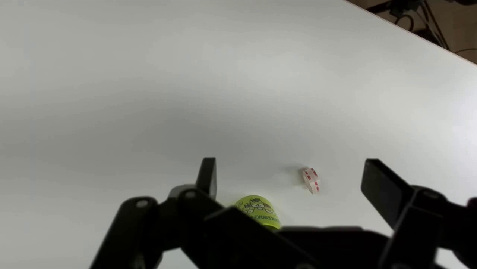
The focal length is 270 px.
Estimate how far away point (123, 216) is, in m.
0.100
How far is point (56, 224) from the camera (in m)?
0.483
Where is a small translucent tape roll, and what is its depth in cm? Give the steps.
Pixel: (310, 176)
Edge pixels: (306, 169), (317, 192)
Span in pixels = √((317 - 306)² + (192 - 169)²) = 25 px
True span ≈ 4.3 cm
Depth = focal length · true span / span in pixels = 270 · 4.3 / 25 = 46.4 cm
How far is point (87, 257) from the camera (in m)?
0.506
